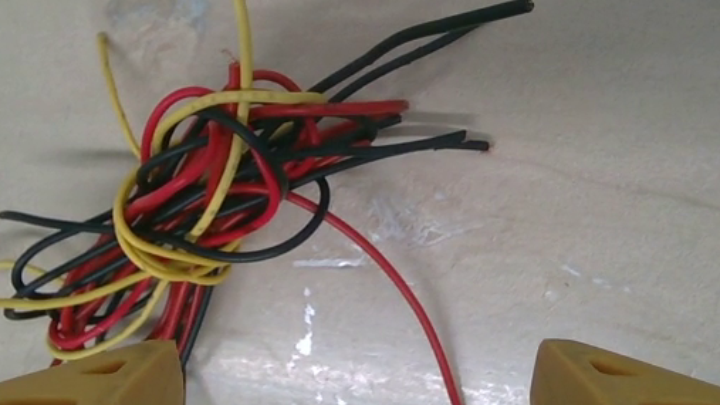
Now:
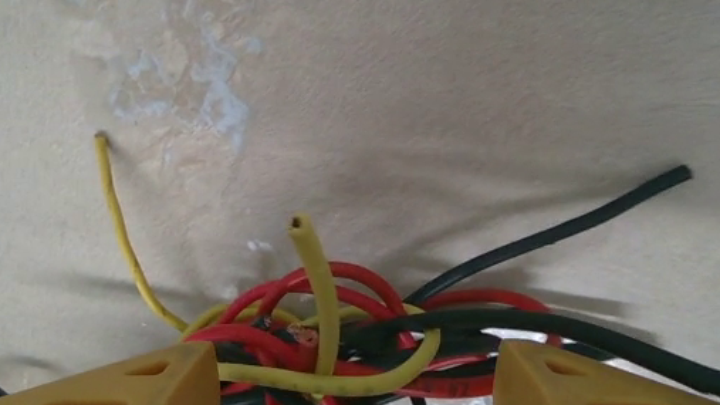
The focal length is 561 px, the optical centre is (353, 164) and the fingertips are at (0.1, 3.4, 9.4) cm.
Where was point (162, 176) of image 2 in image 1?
[145, 62]
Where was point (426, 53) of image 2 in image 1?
out of view
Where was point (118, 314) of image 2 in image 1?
[105, 179]
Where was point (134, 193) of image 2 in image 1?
[124, 77]
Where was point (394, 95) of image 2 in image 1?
out of view
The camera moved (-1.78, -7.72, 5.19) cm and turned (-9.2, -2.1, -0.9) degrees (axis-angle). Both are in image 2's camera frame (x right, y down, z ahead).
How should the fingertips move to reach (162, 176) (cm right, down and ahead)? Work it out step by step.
In image 1: (145, 62)
Lens distortion: small
Corrected for the turn = (145, 62) rotated by (9.2, 2.1, 0.9) degrees = (162, -36)
Parallax in y = -36 - 176 = -212 px
Pixels from centre = -36 - 164 = -200 px
Depth = (focal length * move down - pixels from centre * move ahead) / parallax = (561 * (-7.72) - (-200) * 5.19) / (-212) = (-4330.92 - (-1038)) / (-212) = -3292.92 / (-212) = 15.5 cm
Right of the camera = (x - centre x) * depth / focal length = (162 - 353) * 15.5 / 561 = -5.3 cm
Down from the camera = (y - centre y) * depth / focal length = (176 - 164) * 15.5 / 561 = 0.3 cm
From the fingertips = (right, down, depth) - fingertips = (-5.3, 0.3, 15.5) - (0.1, 3.4, 9.4) = (-5.4, -3.1, 6.1) cm
Between the fingers? no
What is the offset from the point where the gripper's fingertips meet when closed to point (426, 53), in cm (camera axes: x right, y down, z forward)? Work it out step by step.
In image 1: out of view, so can't triangulate
Depth by eye ~ 12.7 cm
Right of the camera = (x - centre x) * depth / focal length = (426 - 353) * 12.7 / 561 = 1.7 cm
Down from the camera = (y - centre y) * depth / focal length = (53 - 164) * 12.7 / 561 = -2.5 cm
From the fingertips = (right, down, depth) - fingertips = (1.7, -2.5, 12.7) - (0.1, 3.4, 9.4) = (1.6, -5.9, 3.3) cm
Between the fingers? no
